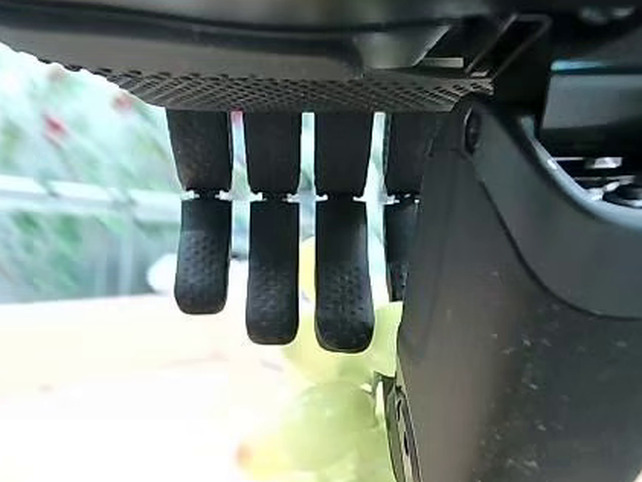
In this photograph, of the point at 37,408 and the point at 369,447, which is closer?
the point at 369,447

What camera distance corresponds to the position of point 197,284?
13.2cm

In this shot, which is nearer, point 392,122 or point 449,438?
point 449,438

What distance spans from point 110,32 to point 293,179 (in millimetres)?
82

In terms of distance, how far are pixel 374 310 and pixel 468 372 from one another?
0.208ft

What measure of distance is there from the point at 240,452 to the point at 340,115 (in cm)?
11.2

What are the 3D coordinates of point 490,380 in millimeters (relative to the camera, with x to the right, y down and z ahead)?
(23, 19, 64)

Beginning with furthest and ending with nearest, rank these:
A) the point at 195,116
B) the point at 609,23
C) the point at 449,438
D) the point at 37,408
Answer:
the point at 37,408 > the point at 195,116 > the point at 449,438 > the point at 609,23

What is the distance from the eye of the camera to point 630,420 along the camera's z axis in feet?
0.20

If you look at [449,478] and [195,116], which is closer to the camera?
[449,478]

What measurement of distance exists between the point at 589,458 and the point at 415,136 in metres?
0.09

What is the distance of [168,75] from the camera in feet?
0.25

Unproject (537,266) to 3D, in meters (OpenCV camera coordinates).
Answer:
(0.024, 0.003, 0.053)

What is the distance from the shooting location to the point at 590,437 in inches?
2.50

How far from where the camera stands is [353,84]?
0.09 meters

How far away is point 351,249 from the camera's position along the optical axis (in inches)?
5.44

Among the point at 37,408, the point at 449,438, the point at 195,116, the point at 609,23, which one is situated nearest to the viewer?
the point at 609,23

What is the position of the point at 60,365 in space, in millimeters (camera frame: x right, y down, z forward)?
(-220, 105, 380)

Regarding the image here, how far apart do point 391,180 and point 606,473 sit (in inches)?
3.38

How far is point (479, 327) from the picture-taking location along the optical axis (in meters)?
0.06

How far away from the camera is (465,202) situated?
0.207 feet

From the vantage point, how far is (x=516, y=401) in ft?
0.20
